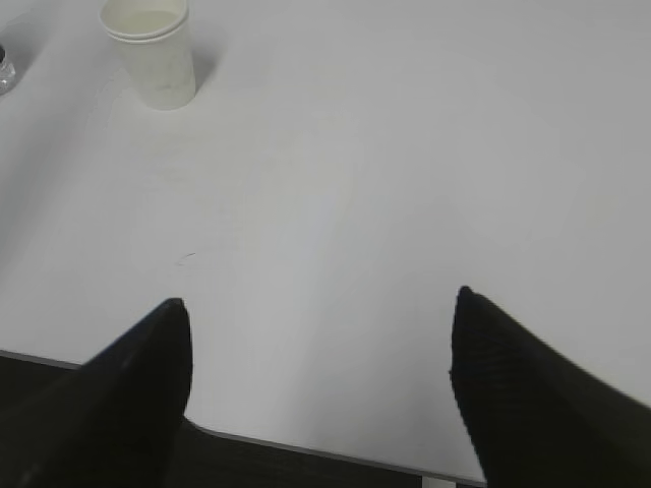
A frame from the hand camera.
camera-to-spot at (190, 223) distance (centimetres) = 40.9
depth reading for the spot at (625, 202) (centimetres) = 43.5
the spot at (80, 96) camera depth (centimetres) = 48.8
